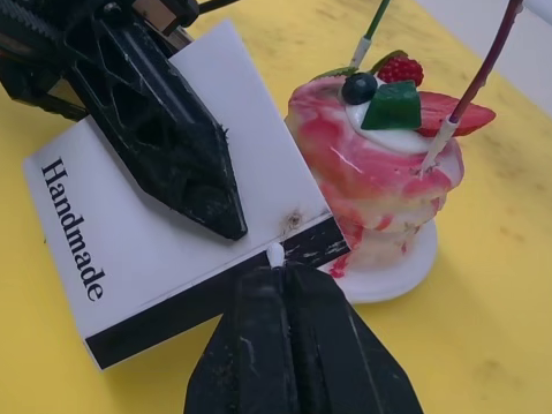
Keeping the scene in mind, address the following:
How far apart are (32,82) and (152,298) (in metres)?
0.08

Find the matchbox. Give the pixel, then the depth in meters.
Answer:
(145, 234), 0.126 meters

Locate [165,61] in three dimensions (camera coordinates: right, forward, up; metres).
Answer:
(-0.030, 0.123, 0.040)

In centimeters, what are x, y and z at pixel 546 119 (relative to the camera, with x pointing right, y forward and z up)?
(24.4, 42.4, 7.9)

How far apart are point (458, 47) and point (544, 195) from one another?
0.682 ft

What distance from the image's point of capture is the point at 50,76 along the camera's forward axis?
13.1cm

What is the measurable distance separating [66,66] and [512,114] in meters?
0.39

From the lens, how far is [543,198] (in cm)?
33.6

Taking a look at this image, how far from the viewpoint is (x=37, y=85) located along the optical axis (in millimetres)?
134

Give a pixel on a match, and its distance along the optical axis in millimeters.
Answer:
[274,255], 116 millimeters

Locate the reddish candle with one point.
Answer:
(494, 46)

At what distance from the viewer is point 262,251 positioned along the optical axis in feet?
0.39

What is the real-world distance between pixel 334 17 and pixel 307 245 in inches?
15.00

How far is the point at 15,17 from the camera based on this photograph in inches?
4.52

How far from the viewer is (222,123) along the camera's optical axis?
12.6cm

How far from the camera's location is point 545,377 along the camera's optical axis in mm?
226

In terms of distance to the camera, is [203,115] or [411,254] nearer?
[203,115]

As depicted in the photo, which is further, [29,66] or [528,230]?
[528,230]

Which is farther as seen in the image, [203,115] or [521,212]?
[521,212]

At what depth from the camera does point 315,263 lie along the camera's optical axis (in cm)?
11.7
